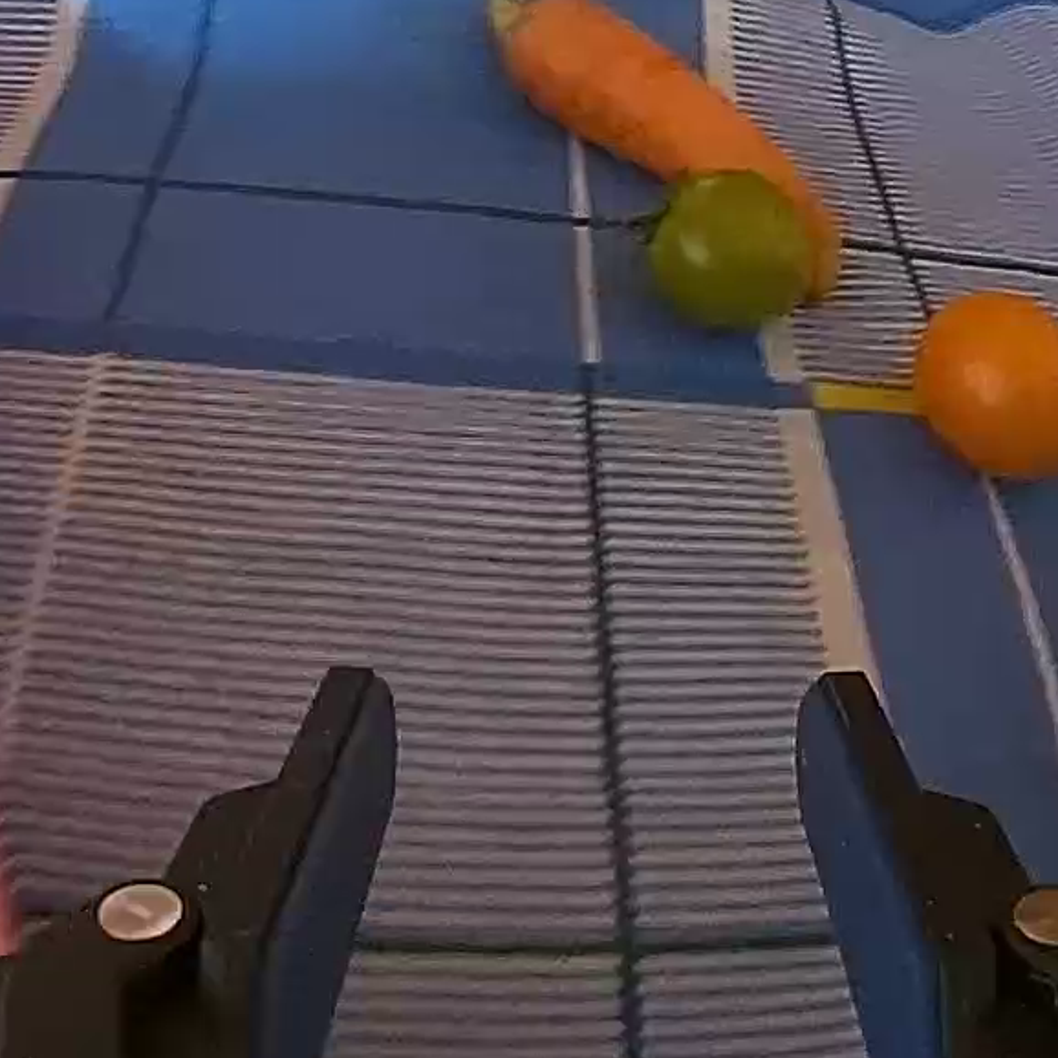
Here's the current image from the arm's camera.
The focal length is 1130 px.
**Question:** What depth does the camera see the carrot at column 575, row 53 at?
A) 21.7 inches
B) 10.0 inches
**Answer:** B

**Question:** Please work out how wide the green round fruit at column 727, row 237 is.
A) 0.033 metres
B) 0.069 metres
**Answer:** A

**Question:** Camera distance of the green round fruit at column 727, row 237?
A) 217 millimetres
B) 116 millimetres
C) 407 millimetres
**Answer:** A

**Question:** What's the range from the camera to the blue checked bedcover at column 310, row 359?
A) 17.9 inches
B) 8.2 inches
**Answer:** B

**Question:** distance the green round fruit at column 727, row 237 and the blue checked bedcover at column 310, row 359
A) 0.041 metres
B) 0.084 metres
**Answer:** B

